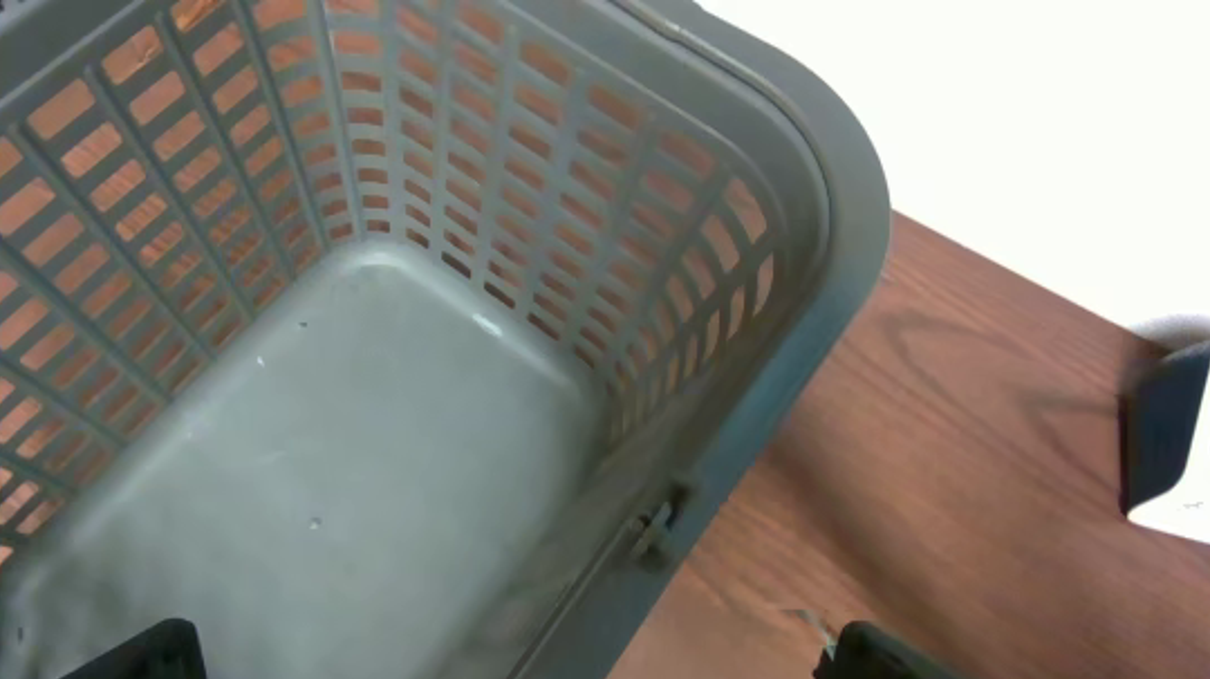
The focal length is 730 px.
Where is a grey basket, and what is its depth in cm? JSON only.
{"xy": [841, 202], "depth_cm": 22.8}
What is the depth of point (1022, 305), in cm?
55.7
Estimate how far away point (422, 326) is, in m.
0.485
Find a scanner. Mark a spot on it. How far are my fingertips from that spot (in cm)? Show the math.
Where the fingertips would meet: pixel (501, 661), depth ≈ 9.5 cm
Scanner: pixel (1179, 438), depth ≈ 46.0 cm
Ahead = object depth − fingertip depth = 46.0 − 9.5 = 36.5 cm
Right of the fingertips ≈ 43.0 cm
Down from the fingertips ≈ -1.2 cm
Straight-line distance = √(ahead² + right² + down²) = √(36.5² + 43.0² + (-1.2)²) = 56.4 cm
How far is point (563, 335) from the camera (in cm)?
46.1
